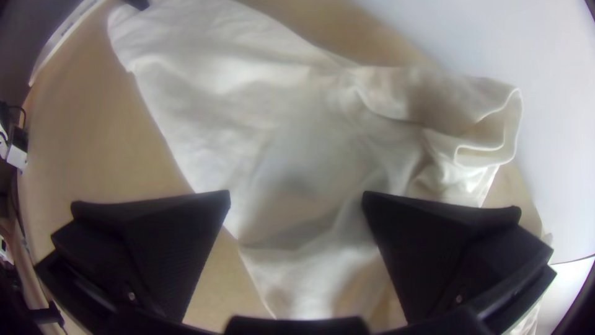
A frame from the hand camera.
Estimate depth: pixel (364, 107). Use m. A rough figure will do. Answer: 0.17
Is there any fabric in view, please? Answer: Yes
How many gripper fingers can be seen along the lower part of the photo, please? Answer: Two
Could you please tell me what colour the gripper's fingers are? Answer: Black
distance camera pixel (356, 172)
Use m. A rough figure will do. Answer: 0.15
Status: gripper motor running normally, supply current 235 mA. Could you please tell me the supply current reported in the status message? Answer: 235 mA
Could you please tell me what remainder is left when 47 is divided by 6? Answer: The remainder is 5 when 47 is divided by 6.
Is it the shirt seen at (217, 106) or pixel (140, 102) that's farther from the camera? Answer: pixel (140, 102)
